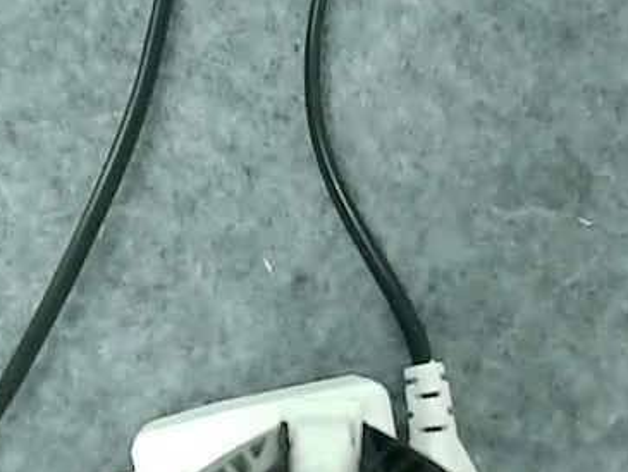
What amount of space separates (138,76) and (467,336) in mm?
88

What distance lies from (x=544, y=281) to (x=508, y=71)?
0.158 feet

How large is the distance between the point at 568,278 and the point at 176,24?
10.2 cm

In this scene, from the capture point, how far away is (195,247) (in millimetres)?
160

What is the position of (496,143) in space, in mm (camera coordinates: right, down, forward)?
(41, -21, 175)

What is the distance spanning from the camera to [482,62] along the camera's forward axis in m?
0.175

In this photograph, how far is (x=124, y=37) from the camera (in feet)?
0.522

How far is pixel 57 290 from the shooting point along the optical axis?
0.498 feet

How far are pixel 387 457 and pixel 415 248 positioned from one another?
64mm

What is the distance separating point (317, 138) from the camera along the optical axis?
0.540ft

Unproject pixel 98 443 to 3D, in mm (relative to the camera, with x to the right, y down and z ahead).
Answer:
(-43, 41, 154)

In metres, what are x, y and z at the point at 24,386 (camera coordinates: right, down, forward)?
(-0.056, 0.029, 0.152)

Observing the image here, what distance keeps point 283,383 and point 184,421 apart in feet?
0.081

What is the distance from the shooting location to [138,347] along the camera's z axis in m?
0.157

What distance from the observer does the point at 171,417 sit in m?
0.154

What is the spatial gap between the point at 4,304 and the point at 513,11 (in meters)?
0.124

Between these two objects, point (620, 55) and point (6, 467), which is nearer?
point (6, 467)

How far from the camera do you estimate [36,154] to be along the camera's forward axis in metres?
0.154

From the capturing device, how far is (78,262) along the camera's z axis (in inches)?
6.05
